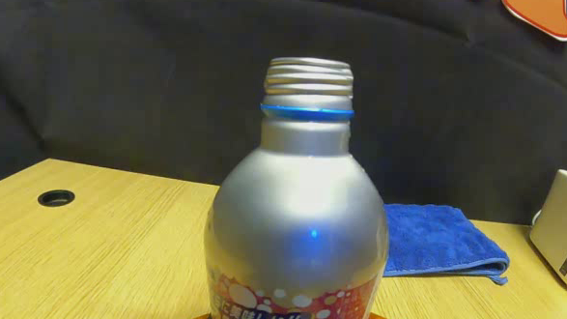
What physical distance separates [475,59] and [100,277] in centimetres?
52.7

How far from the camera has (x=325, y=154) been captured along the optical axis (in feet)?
0.284

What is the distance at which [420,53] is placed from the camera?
352 mm

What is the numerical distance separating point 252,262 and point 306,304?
0.021 meters

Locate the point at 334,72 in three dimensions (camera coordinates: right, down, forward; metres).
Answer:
(0.015, -0.029, 0.085)

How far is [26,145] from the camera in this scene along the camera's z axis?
0.387 meters

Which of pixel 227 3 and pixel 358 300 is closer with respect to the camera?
pixel 358 300

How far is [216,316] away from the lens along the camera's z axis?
0.094 metres

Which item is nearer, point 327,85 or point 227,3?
point 327,85

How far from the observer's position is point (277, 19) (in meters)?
0.336

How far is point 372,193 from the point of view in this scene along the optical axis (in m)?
0.091

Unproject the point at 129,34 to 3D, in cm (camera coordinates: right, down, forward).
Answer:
(-19.7, -18.9, 33.6)

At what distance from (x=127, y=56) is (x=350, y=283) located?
39.8 centimetres

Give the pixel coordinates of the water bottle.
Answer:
(296, 257)

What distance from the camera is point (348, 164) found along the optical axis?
0.294ft

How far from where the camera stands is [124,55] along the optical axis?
13.66 inches

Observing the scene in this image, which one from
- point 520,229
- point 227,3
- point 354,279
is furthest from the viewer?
point 520,229

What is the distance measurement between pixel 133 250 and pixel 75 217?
9.9 cm
